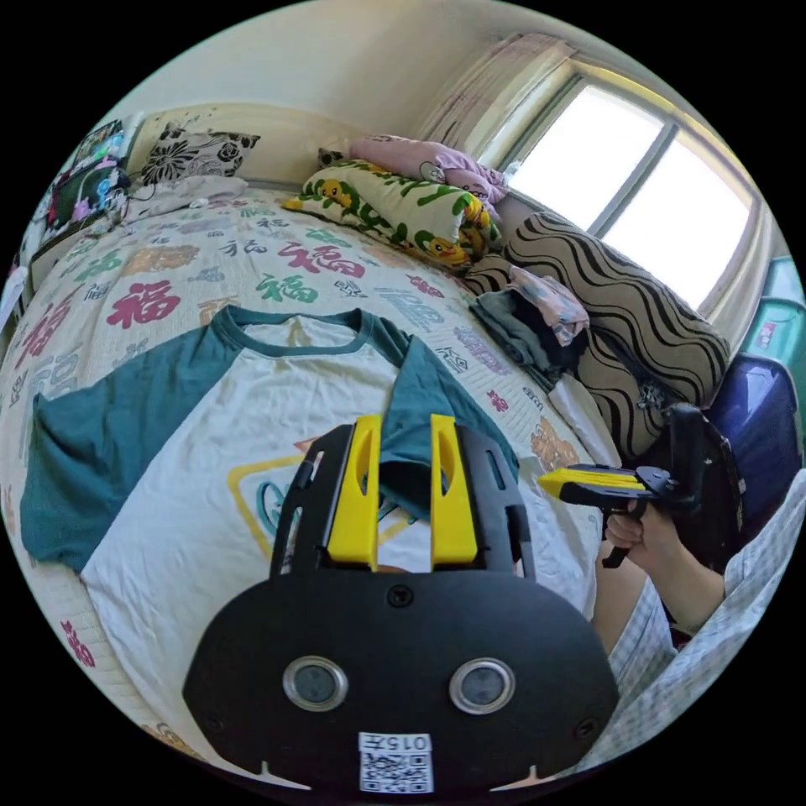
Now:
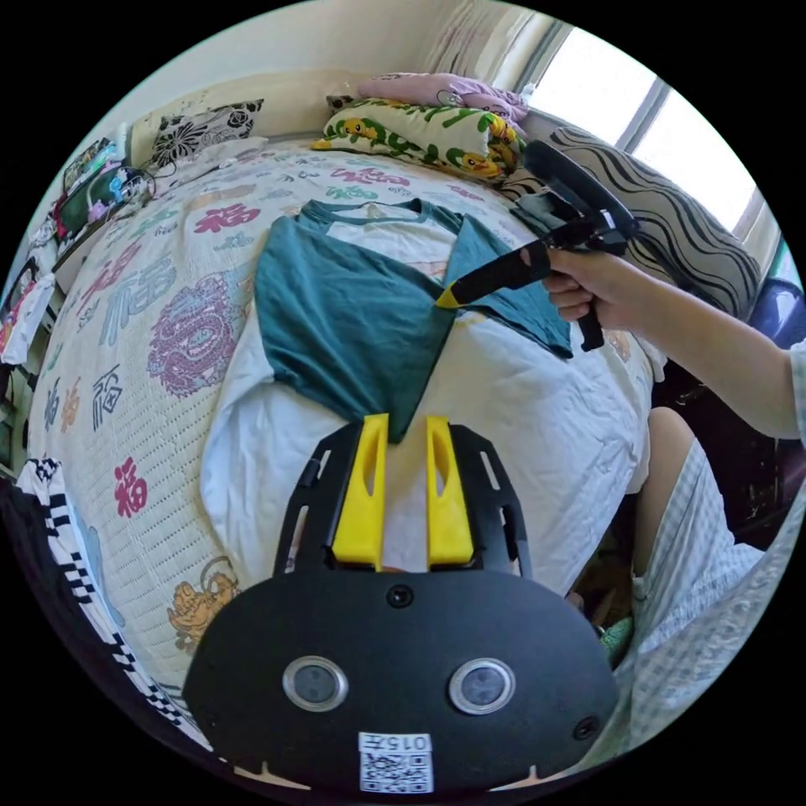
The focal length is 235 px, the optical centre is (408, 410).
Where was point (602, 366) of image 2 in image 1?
[550, 533]
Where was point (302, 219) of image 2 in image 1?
[209, 336]
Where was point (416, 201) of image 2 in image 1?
[356, 312]
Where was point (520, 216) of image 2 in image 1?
[479, 316]
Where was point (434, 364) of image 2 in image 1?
hidden
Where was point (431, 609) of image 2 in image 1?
on the gripper
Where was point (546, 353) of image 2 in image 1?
hidden
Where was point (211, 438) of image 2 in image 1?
out of view
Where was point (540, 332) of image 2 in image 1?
hidden
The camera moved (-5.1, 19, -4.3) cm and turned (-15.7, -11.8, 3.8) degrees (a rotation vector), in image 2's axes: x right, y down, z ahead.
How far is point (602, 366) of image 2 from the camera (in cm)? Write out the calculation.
In image 1: (550, 533)
Lens distortion: too large to triangulate
Estimated depth ≈ 36.1 cm
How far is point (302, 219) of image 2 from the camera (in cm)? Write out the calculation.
In image 1: (209, 336)
Lens distortion: too large to triangulate
Estimated depth ≈ 32.6 cm
